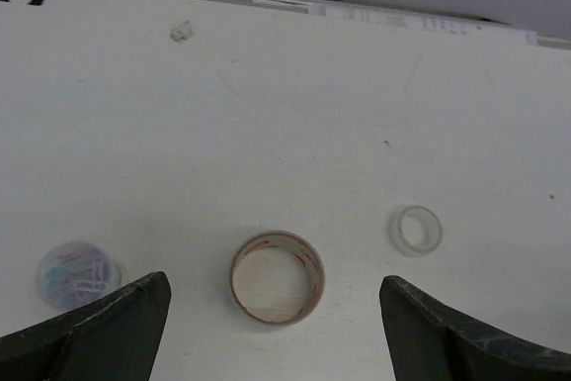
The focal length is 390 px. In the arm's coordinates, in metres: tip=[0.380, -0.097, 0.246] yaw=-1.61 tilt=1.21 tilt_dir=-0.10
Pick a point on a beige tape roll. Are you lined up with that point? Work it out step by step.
Beige tape roll: at (273, 239)
Spot straight below the gripper: (240, 333)
Error right in the image ≈ 0.025 m
Error up in the image ≈ 0.083 m
Image right, in the arm's axes = (cos(yaw), sin(yaw)) = (cos(-1.61), sin(-1.61)) = (-0.039, -0.999)
Image up, in the arm's axes = (-sin(yaw), cos(yaw)) = (0.999, -0.039)
Move = error right × image right + error up × image up = 0.025 × (-0.039, -0.999) + 0.083 × (0.999, -0.039) = (0.082, -0.028) m
Goal = tip + move = (0.380, -0.097) + (0.082, -0.028) = (0.462, -0.125) m
Distance to move = √(0.082² + (-0.028)²) = 0.087 m
Lined up (within 0.02 m)? 0.087 ≥ 0.02, so no
